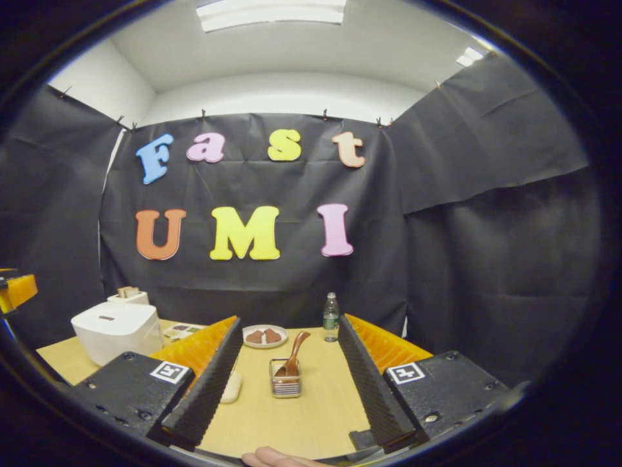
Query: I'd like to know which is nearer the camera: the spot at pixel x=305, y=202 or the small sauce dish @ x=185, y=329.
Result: Of the two, the spot at pixel x=305, y=202 and the small sauce dish @ x=185, y=329, the one nearest the camera is the small sauce dish @ x=185, y=329.
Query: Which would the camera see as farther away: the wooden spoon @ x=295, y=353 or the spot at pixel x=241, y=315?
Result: Of the wooden spoon @ x=295, y=353 and the spot at pixel x=241, y=315, the one sitting further away is the spot at pixel x=241, y=315.
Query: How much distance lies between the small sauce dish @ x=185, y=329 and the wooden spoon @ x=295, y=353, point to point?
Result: Going straight from the small sauce dish @ x=185, y=329 to the wooden spoon @ x=295, y=353 covers 56.9 centimeters.
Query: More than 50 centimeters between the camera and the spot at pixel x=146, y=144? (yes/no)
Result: Yes
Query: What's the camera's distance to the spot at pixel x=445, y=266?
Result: The spot at pixel x=445, y=266 appears at a camera distance of 81.1 centimeters.
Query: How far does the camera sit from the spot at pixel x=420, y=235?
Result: From the viewpoint of this photo, the spot at pixel x=420, y=235 is 98.5 centimeters away.
